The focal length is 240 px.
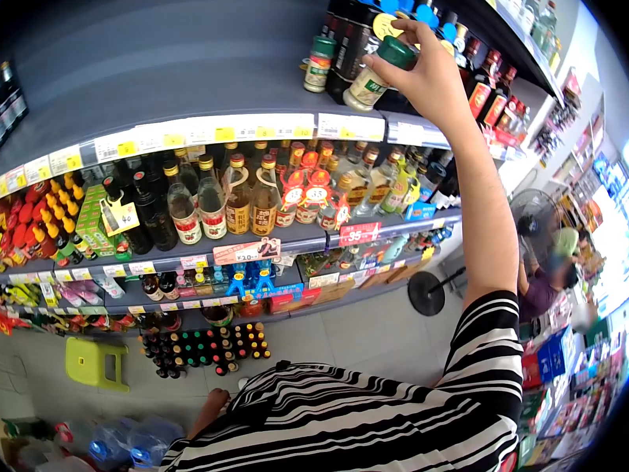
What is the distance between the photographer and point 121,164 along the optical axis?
40.8cm

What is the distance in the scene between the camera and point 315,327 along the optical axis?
1510 millimetres

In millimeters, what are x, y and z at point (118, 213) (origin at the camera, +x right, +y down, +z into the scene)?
(-410, -44, 383)

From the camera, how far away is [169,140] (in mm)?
274

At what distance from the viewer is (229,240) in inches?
24.26

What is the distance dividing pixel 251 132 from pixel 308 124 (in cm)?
8.7

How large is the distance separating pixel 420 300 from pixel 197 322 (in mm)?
1608

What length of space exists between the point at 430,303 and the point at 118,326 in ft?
7.13

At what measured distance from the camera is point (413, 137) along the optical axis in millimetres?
426

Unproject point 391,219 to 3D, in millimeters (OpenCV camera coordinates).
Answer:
(269, -54, 811)

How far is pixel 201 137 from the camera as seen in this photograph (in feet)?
0.96

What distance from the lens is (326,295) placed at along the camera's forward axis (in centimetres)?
125.5

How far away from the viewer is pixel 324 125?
1.173 ft

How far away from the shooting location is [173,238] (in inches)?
21.64

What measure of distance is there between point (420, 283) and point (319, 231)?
1334mm

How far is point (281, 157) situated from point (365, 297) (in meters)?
1.22

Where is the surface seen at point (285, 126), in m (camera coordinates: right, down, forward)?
(-0.041, -0.164, 0.336)
